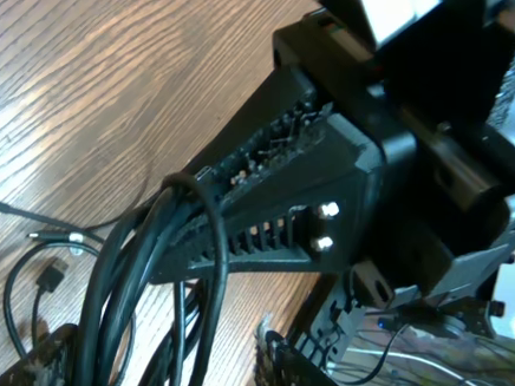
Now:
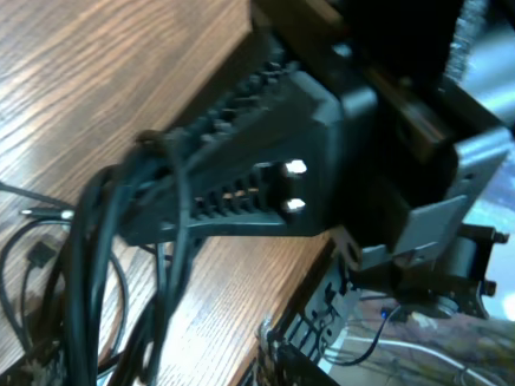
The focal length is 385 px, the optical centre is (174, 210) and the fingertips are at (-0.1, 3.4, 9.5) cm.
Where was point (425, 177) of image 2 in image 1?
[466, 224]
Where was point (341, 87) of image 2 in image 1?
[381, 133]
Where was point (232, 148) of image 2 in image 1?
[266, 190]
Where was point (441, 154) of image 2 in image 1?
[487, 203]
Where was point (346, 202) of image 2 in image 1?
[376, 240]
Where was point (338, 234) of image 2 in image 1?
[365, 270]
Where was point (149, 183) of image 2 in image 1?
[178, 226]
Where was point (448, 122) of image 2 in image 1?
[492, 171]
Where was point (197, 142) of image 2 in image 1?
[229, 183]
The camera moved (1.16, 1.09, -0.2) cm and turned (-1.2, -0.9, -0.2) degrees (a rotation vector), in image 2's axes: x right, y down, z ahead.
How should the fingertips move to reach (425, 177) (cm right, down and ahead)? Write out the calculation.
In image 1: (466, 224)
Lens distortion: small
Without the rotation = (466, 224) rotated by (1.2, 0.9, 0.2) degrees = (475, 217)
Disparity in x = 475 - 425 = 50 px
Pixels from centre = 475 - 174 = 301 px
Depth = (focal length · move right - pixels from centre · move ahead) / disparity = (385 · 1.16 - 301 · (-0.2)) / 50 = (446.6 - (-60.2)) / 50 = 506.8 / 50 = 10.1 cm
Right of the camera = (x - centre x) · depth / focal length = (425 - 174) · 10.1 / 385 = 6.6 cm
Down from the camera = (y - centre y) · depth / focal length = (177 - 210) · 10.1 / 385 = -0.9 cm
Offset = (right, down, depth) - fingertips = (6.6, -0.9, 10.1) - (-0.1, 3.4, 9.5) = (6.7, -4.3, 0.6) cm
Between the fingers? no
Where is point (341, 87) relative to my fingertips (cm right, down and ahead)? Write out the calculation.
In image 1: (381, 133)
Lens distortion: small
Without the rotation = (381, 133) rotated by (1.2, 0.9, 0.2) degrees = (390, 125)
Disparity in x = 390 - 341 = 49 px
Pixels from centre = 390 - 174 = 216 px
Depth = (focal length · move right - pixels from centre · move ahead) / disparity = (385 · 1.16 - 216 · (-0.2)) / 49 = (446.6 - (-43.2)) / 49 = 489.8 / 49 = 10.0 cm
Right of the camera = (x - centre x) · depth / focal length = (341 - 174) · 10.0 / 385 = 4.3 cm
Down from the camera = (y - centre y) · depth / focal length = (87 - 210) · 10.0 / 385 = -3.2 cm
Offset = (right, down, depth) - fingertips = (4.3, -3.2, 10.0) - (-0.1, 3.4, 9.5) = (4.4, -6.6, 0.5) cm
Between the fingers? no
